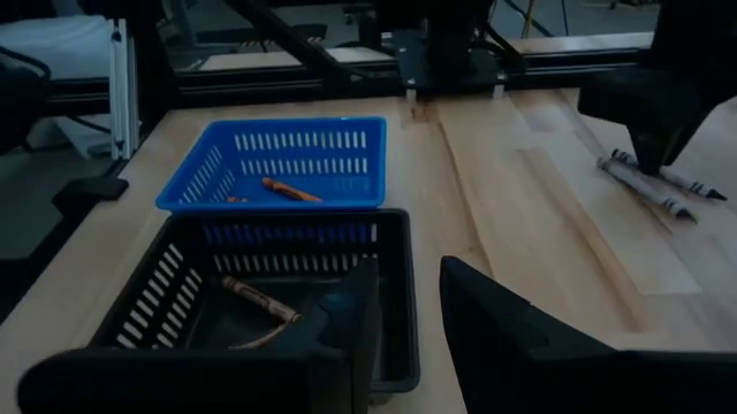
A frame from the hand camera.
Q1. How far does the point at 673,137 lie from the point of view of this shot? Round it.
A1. ~12 in

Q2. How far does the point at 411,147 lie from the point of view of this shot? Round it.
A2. ~15 in

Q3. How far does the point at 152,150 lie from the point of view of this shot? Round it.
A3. ~16 in

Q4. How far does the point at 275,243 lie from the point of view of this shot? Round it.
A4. ~10 in

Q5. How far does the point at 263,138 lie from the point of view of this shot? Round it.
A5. ~13 in

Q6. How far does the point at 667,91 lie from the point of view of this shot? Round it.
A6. ~11 in

